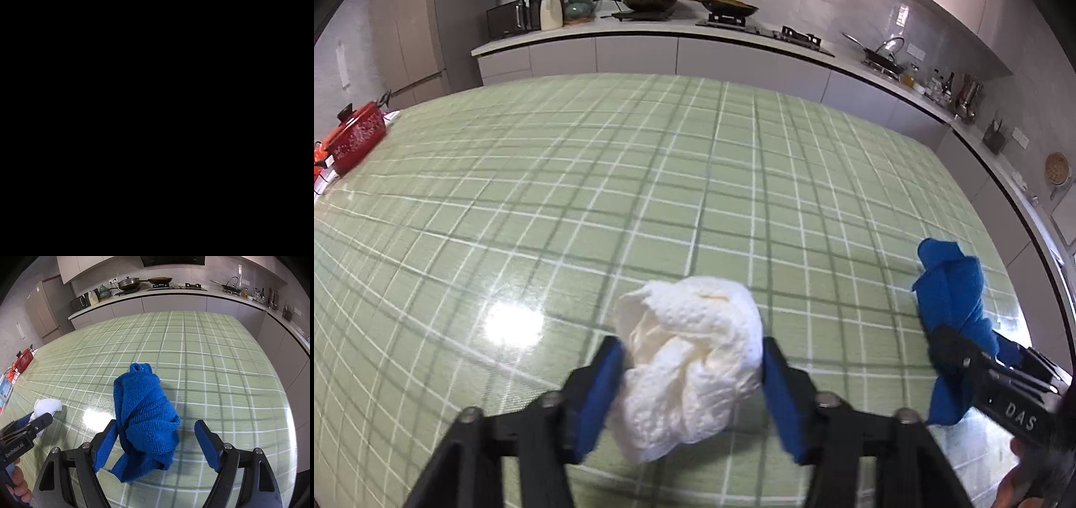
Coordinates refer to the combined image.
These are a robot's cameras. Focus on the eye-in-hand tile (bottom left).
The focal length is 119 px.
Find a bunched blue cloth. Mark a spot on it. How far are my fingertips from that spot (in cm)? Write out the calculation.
Where the fingertips would meet: pixel (156, 421), depth ≈ 12.9 cm
Bunched blue cloth: pixel (145, 417), depth ≈ 9.1 cm
Ahead = object depth − fingertip depth = 9.1 − 12.9 = -3.8 cm
Right of the fingertips ≈ -0.9 cm
Down from the fingertips ≈ -1.5 cm
Distance = √(ahead² + right² + down²) = √((-3.8)² + (-0.9)² + (-1.5)²) = 4.2 cm
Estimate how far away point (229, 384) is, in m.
0.14
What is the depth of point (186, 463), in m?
0.10
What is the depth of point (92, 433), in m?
0.13
